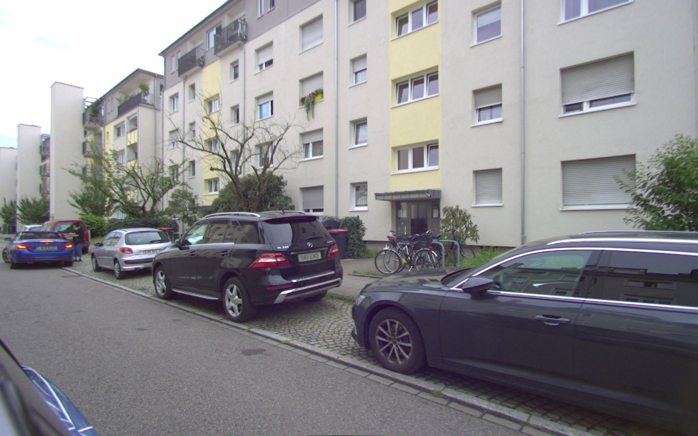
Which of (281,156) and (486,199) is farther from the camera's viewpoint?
(281,156)

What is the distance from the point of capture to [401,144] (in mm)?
14564

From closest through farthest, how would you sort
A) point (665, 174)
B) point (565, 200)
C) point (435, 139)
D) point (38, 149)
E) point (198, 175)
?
point (665, 174), point (565, 200), point (435, 139), point (198, 175), point (38, 149)

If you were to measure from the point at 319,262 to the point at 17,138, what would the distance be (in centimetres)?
7113

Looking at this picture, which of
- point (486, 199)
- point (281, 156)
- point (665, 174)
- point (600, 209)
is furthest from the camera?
point (281, 156)

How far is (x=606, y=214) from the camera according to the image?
10.1 metres

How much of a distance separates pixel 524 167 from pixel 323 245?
8317 millimetres

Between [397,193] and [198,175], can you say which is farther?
[198,175]

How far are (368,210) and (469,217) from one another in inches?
197

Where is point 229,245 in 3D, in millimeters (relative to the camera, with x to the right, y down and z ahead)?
(-1931, 468, 6115)

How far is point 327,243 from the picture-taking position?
6241 millimetres

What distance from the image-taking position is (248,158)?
17774 mm

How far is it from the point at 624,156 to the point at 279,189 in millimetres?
13848

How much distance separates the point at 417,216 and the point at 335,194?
387cm

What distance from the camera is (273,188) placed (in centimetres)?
1697

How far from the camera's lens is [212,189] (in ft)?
82.4

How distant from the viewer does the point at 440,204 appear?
15.4m

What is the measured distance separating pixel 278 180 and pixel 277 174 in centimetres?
243

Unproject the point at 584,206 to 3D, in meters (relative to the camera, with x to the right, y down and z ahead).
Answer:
(7.09, -0.28, 10.66)

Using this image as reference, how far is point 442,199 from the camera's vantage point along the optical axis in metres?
13.4

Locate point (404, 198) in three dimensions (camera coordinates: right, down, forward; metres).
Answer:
(2.24, -0.64, 13.27)

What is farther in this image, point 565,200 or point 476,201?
point 476,201

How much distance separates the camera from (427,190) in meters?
13.8
